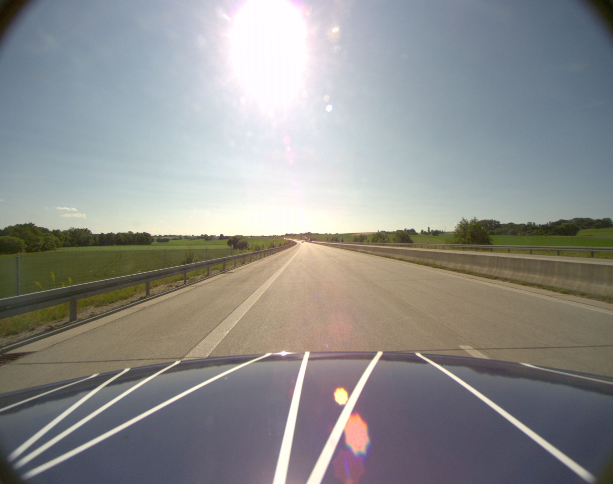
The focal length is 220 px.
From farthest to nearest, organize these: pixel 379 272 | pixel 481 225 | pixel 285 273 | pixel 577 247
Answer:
pixel 481 225, pixel 577 247, pixel 285 273, pixel 379 272

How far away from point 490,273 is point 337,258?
12075 mm

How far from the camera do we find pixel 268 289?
7638 millimetres

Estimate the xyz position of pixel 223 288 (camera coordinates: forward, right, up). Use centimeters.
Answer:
(816, -321, -166)

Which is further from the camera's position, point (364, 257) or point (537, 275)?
point (364, 257)

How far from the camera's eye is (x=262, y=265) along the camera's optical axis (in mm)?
15531

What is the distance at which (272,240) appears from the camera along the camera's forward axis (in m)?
69.4

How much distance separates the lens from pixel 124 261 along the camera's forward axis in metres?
74.1

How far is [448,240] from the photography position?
35307mm

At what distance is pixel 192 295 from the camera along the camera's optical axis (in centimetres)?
716

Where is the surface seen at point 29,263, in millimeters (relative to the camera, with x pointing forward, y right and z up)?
(67946, -87816, -5879)

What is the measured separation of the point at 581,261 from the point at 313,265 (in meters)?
16.9

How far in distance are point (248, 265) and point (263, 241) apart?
3576 centimetres

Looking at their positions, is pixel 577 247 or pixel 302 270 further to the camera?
pixel 577 247

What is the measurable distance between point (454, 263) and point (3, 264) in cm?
11210

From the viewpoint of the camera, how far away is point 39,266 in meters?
60.6

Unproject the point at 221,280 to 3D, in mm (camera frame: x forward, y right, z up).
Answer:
(9982, -3993, -1656)

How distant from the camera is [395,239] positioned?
59.2 m

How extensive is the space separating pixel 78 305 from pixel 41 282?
2119 inches

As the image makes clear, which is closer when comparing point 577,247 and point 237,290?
point 237,290

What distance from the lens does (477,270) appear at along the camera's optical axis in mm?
8809

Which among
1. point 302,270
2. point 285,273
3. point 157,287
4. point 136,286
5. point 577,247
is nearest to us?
point 136,286

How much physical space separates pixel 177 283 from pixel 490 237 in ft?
132
